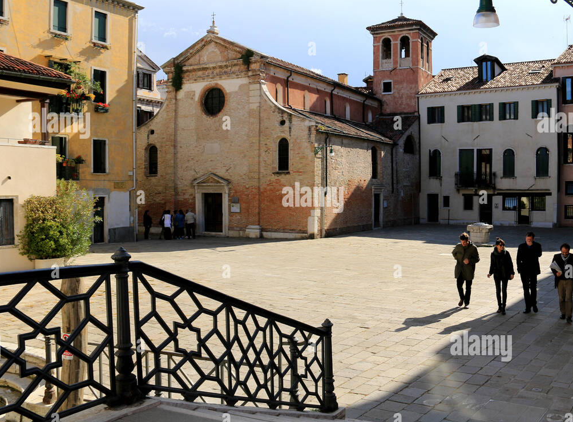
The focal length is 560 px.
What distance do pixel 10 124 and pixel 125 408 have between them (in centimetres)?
1854

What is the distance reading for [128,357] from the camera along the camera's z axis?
4.06 metres

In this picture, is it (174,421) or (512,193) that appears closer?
(174,421)

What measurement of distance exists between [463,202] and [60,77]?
2929 centimetres

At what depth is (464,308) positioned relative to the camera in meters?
12.4

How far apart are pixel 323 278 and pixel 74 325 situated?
9775mm

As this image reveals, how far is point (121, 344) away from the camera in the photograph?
4.03m

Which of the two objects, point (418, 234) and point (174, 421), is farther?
point (418, 234)

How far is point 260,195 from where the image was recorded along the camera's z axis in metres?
30.6

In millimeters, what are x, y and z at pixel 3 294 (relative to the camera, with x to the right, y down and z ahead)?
(-7127, 2118, 14453)

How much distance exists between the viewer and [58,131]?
25.1 metres

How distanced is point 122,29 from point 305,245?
1373cm

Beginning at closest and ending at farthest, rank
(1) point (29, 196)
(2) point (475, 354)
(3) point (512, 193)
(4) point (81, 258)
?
(2) point (475, 354) < (1) point (29, 196) < (4) point (81, 258) < (3) point (512, 193)

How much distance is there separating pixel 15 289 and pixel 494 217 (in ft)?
105

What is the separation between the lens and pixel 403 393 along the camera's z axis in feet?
24.5

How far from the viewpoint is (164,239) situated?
30122 millimetres

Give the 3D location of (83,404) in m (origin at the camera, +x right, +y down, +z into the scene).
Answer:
(-1.34, 1.28, 3.75)

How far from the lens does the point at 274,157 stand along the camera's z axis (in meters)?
30.2

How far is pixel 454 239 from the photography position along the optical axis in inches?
1136

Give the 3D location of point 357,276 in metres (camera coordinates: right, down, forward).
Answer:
(2.16, 2.00, 16.95)

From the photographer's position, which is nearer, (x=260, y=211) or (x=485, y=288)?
(x=485, y=288)

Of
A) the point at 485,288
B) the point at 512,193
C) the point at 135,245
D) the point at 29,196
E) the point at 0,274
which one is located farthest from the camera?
the point at 512,193

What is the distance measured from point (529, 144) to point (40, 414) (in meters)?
35.4
